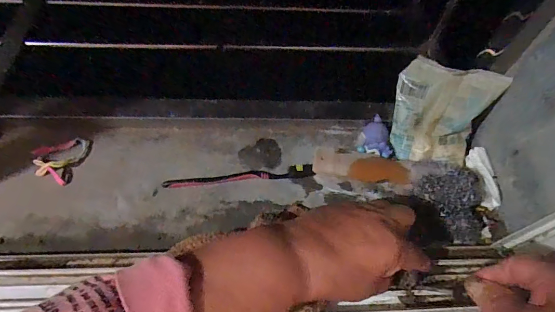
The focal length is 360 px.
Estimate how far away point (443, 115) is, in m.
0.449
